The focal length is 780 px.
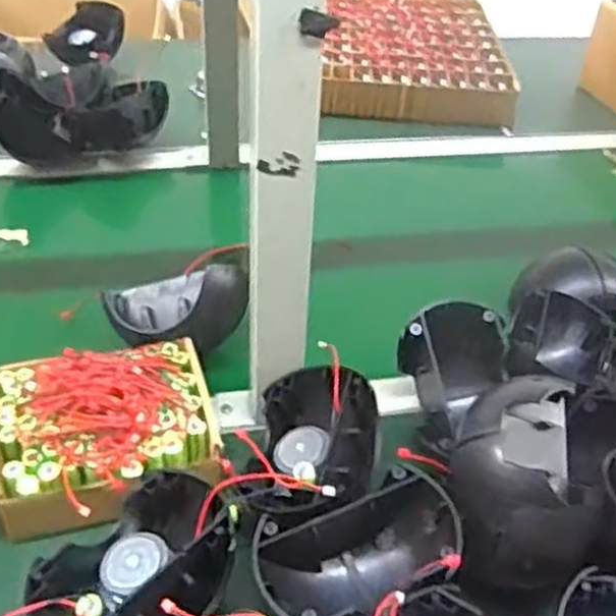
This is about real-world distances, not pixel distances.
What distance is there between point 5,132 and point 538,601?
0.775 metres

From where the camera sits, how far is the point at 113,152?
3.309 feet

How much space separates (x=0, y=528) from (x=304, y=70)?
1.279 ft

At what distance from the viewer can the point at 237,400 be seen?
0.689 meters

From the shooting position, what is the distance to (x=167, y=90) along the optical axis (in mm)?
1063

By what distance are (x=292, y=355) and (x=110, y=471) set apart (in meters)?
0.163

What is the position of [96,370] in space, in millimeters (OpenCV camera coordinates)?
(-165, 48, 607)

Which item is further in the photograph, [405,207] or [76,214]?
[405,207]

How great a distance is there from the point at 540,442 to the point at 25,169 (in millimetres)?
723

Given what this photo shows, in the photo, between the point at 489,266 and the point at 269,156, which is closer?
the point at 269,156

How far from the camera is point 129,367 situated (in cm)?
60.6

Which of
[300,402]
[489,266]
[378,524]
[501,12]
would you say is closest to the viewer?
[378,524]

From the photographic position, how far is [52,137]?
97.1 cm

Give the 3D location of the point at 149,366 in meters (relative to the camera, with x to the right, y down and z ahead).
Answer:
(-0.128, 0.047, 0.626)

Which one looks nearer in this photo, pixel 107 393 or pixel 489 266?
pixel 107 393

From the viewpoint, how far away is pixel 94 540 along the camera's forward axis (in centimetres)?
52.3

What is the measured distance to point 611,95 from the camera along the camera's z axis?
1.175m

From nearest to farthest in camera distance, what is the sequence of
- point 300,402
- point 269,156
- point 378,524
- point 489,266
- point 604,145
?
point 269,156
point 378,524
point 300,402
point 489,266
point 604,145

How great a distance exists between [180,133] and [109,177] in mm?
128

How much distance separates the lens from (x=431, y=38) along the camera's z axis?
1249 mm

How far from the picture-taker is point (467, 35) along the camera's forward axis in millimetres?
1265

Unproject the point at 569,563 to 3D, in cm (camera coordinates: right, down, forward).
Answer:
(17.5, 17.0, 51.6)

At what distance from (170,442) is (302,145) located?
0.242m
